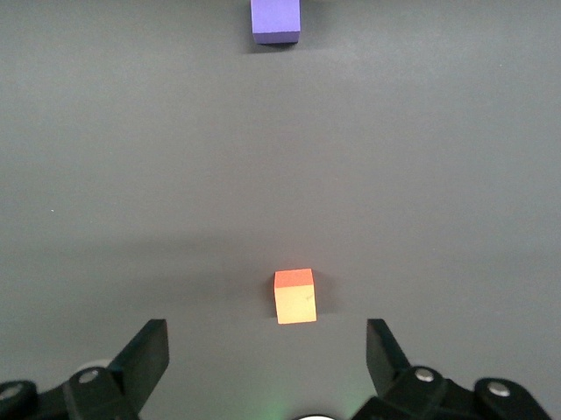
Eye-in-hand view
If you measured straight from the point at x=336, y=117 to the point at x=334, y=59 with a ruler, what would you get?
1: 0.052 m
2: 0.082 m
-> 2
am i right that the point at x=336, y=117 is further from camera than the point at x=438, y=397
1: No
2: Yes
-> 2
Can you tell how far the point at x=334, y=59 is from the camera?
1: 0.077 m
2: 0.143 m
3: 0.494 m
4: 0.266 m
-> 3
